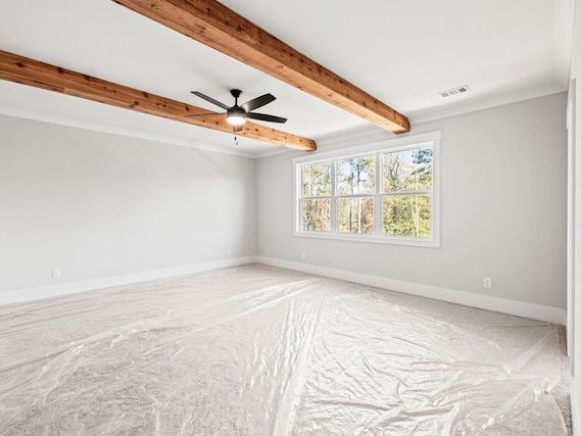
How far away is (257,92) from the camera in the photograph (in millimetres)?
3434

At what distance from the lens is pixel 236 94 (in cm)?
338

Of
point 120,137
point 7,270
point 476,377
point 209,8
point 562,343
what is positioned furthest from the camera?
point 120,137

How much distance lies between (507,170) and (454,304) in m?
1.84

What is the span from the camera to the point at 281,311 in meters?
3.63

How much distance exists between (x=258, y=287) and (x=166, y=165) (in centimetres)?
295

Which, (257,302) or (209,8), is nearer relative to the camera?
(209,8)

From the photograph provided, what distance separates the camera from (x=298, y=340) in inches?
112

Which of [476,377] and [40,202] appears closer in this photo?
[476,377]

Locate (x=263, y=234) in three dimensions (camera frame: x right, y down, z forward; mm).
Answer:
(-660, 396, 6887)

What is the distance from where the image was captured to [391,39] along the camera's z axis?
2.44 metres

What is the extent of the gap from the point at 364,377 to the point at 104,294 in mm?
3941

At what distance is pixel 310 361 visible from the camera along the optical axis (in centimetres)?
246

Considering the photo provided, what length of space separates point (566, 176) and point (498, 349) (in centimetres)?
205

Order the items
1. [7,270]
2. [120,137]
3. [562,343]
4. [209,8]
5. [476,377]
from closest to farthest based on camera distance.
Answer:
[209,8], [476,377], [562,343], [7,270], [120,137]

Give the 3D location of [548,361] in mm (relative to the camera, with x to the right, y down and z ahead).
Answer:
(2146, 1202, 2493)

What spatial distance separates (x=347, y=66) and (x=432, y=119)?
6.61 ft

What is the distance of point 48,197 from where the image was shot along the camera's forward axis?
4.11 m

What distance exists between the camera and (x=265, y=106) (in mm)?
3984

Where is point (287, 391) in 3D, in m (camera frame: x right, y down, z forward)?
(-0.03, 1.23, 2.02)

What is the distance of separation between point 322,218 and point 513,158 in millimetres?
3170

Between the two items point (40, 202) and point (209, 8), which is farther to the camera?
point (40, 202)

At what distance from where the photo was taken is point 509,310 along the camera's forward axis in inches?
142
